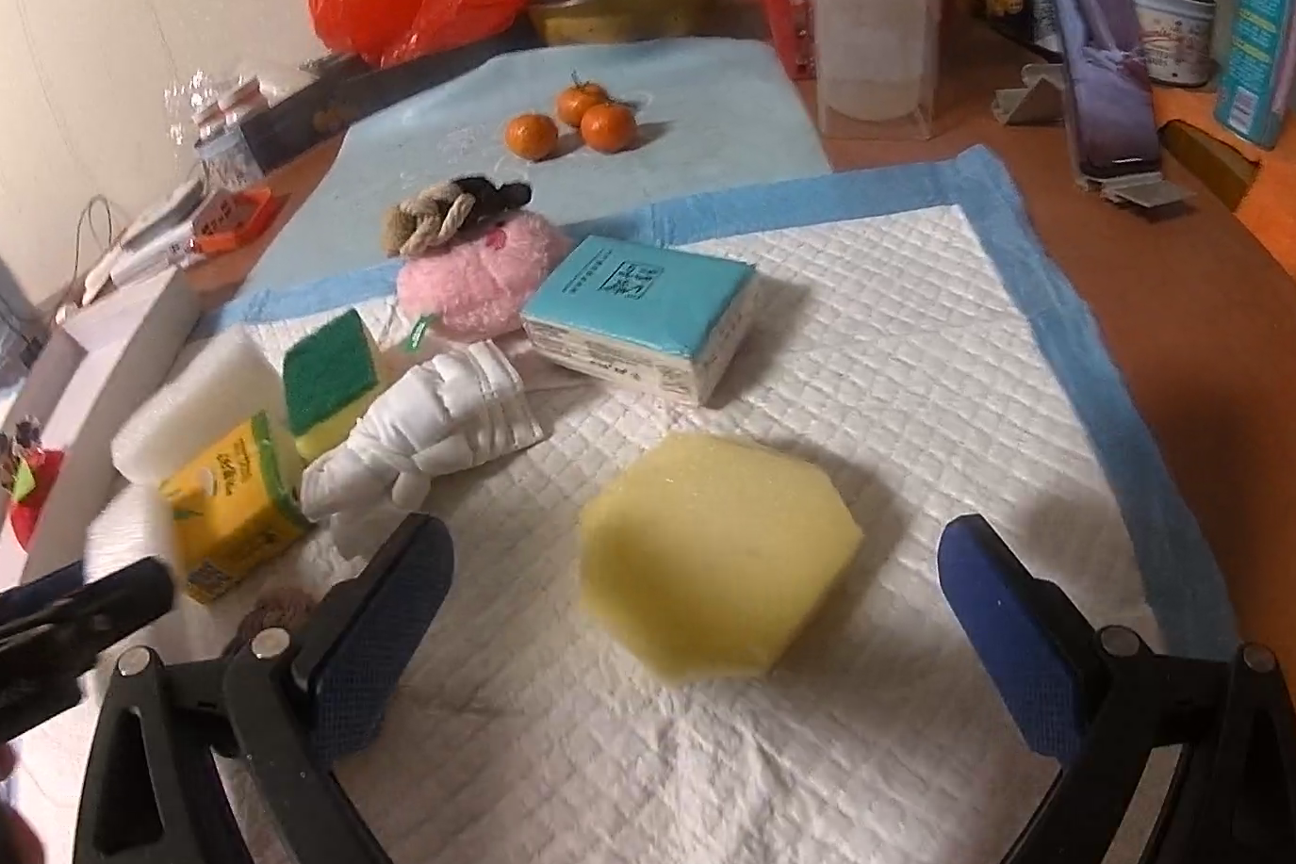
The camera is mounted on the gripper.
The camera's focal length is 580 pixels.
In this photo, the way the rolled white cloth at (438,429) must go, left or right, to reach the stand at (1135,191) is right.
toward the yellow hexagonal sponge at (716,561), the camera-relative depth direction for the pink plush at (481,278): closer
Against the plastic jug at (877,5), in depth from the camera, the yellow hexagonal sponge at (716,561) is closer.
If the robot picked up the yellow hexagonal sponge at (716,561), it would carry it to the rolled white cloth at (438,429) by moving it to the left in the frame.
